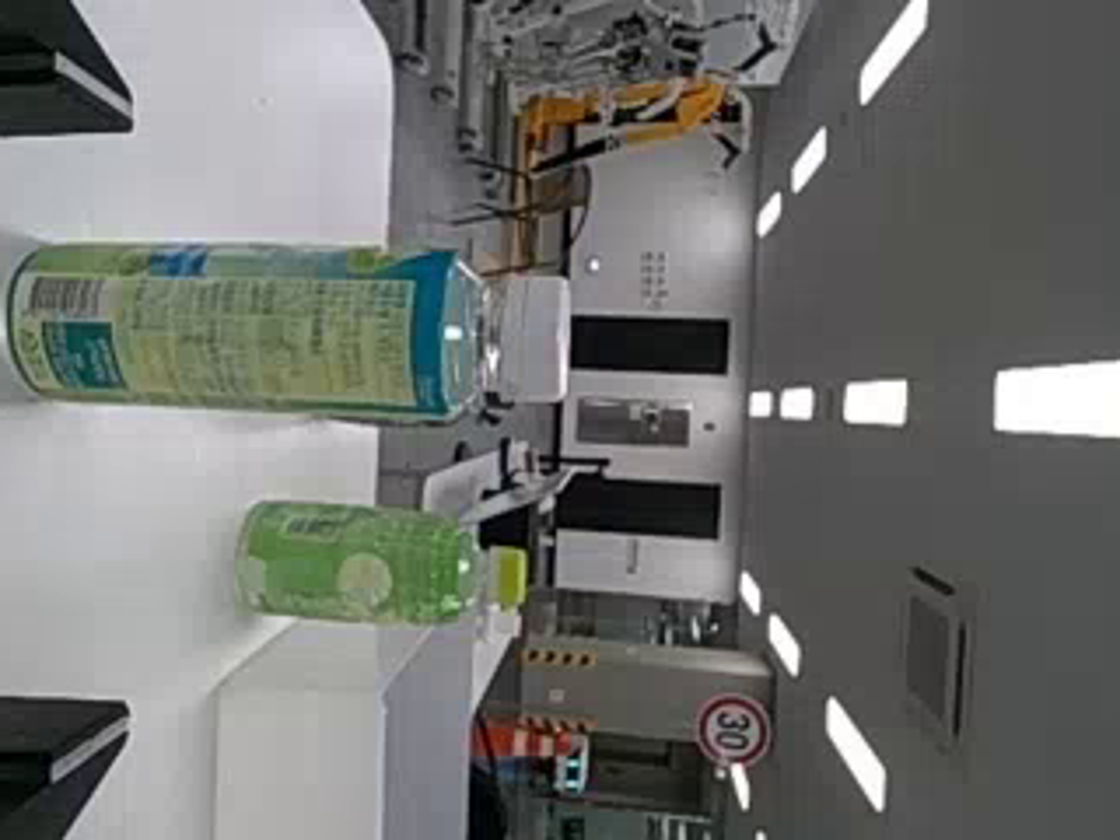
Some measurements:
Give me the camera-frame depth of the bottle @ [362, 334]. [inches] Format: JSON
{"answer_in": 8.9}
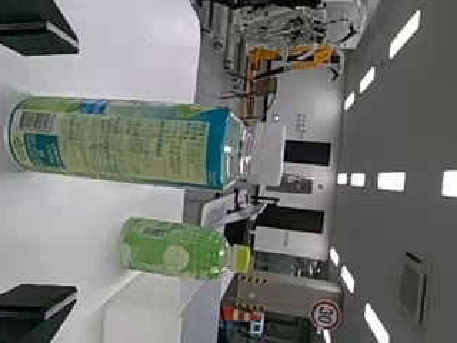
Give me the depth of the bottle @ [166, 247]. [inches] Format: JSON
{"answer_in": 14.0}
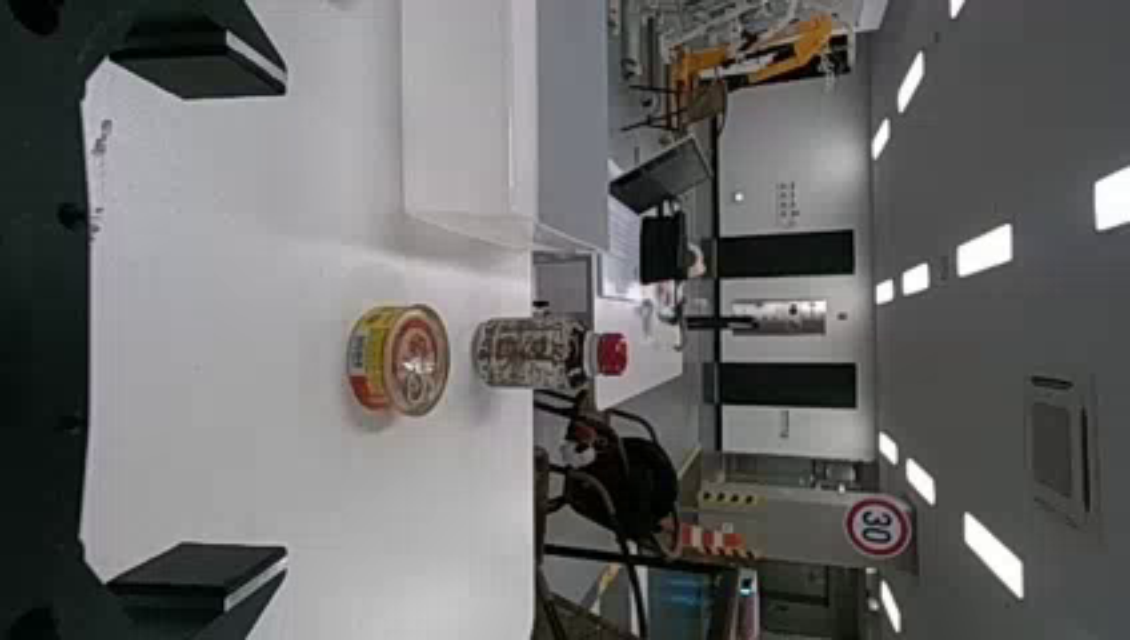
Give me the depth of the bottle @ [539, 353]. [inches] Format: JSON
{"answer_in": 20.0}
